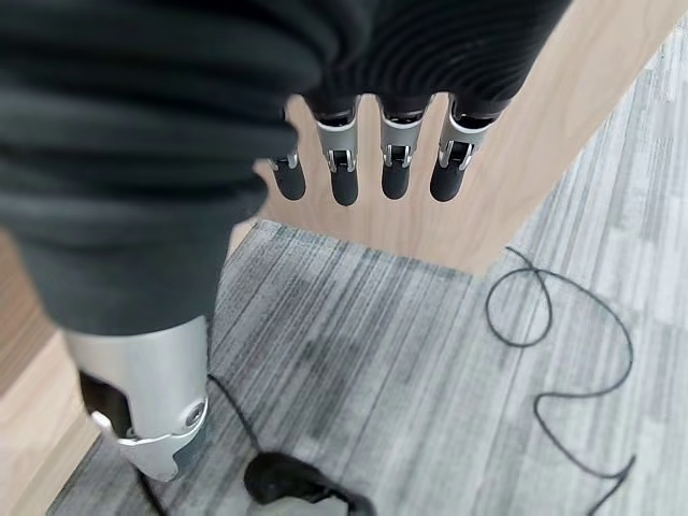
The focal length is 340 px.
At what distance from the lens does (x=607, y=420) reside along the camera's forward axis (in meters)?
0.502

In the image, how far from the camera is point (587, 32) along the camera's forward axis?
234 mm

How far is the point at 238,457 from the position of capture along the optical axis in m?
0.500

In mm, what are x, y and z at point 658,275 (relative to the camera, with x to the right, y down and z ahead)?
(595, 2, 601)

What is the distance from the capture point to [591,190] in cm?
68.6

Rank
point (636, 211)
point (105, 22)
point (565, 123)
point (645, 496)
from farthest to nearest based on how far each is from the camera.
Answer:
point (636, 211) > point (645, 496) > point (565, 123) > point (105, 22)

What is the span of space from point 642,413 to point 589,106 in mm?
492

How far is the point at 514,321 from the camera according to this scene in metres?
0.570

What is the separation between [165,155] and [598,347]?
69.7 cm

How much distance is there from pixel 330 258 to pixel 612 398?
19.55 inches

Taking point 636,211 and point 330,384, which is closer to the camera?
point 330,384

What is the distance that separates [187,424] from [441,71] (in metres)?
0.096

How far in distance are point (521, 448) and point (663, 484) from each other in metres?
0.203

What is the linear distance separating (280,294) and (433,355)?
0.280m

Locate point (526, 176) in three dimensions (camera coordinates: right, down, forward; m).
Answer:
(0.209, -0.103, 0.356)

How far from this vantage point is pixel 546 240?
0.638 m

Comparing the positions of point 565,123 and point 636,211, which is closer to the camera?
point 565,123

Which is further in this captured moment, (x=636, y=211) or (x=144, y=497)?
(x=636, y=211)

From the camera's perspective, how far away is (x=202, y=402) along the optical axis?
0.070 meters

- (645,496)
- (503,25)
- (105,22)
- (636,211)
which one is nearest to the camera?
(105,22)

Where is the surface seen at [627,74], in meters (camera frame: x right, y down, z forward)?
(0.223, -0.148, 0.247)

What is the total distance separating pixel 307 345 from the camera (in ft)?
1.846

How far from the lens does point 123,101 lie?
0.040 metres
